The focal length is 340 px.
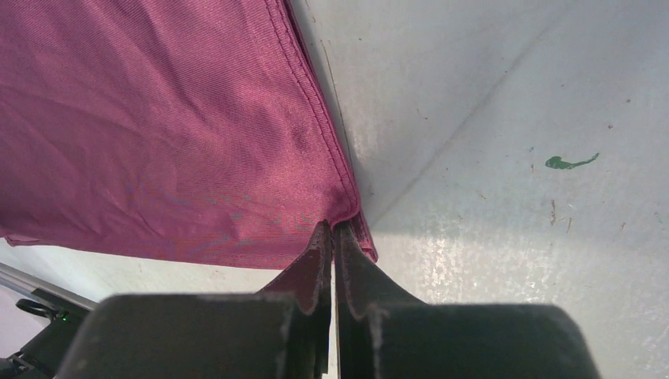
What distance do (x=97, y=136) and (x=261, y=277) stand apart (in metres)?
0.13

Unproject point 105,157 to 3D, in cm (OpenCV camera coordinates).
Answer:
(-14.5, -2.0, 21.0)

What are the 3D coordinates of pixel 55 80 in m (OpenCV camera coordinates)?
(-0.154, -0.060, 0.184)

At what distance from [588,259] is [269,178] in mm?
124

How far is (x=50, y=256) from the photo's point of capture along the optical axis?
1.240 feet

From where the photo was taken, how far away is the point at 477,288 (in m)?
0.14

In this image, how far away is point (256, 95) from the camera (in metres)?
0.13

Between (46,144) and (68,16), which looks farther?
(46,144)

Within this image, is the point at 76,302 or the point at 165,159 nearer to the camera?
the point at 165,159

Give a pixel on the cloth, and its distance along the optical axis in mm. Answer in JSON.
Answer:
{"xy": [158, 133], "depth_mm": 172}

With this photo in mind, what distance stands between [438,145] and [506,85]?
0.088 ft

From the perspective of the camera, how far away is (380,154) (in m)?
0.12

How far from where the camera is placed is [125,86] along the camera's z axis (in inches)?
6.34

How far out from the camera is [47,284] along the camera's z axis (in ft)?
1.55

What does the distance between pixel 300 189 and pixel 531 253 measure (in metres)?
0.09

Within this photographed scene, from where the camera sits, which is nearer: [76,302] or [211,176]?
[211,176]

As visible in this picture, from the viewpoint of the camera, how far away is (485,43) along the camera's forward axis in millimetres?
88

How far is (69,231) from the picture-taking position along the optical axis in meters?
0.31
